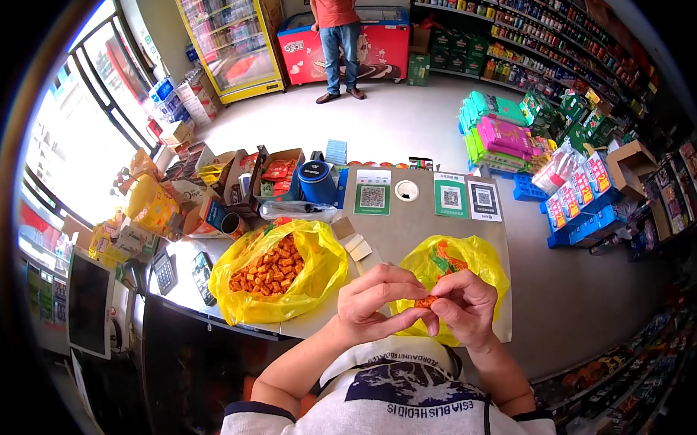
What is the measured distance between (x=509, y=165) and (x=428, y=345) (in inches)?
65.19

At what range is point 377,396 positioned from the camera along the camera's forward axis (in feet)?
0.601

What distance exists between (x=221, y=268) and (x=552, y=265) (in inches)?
92.32

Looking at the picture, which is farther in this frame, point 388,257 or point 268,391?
point 388,257

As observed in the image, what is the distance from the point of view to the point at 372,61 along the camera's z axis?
1.837 m

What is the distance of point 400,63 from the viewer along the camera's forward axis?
188.5 centimetres

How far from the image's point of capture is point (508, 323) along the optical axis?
17.36 inches

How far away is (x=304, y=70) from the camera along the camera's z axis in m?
1.939

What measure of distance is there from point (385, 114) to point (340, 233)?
1659 mm

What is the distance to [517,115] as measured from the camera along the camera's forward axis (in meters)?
1.298

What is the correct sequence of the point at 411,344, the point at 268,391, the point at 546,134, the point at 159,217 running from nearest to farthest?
the point at 268,391, the point at 411,344, the point at 159,217, the point at 546,134

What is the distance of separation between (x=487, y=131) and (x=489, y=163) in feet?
0.790

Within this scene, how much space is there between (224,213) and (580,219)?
6.834 feet

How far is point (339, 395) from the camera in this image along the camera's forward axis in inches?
7.83

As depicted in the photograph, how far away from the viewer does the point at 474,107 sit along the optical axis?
1.457 m

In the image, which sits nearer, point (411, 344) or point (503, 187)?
point (411, 344)

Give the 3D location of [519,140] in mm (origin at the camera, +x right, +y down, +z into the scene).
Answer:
(1207, -585, 1246)

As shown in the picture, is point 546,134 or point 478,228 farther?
point 546,134

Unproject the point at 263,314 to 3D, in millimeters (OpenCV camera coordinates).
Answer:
(-186, 203, 438)

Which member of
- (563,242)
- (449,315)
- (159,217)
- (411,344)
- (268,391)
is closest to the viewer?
(449,315)

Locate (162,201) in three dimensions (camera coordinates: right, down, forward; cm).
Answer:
(-54.6, -5.7, 50.5)

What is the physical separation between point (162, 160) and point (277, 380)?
7.368ft

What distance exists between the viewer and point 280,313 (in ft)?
1.425
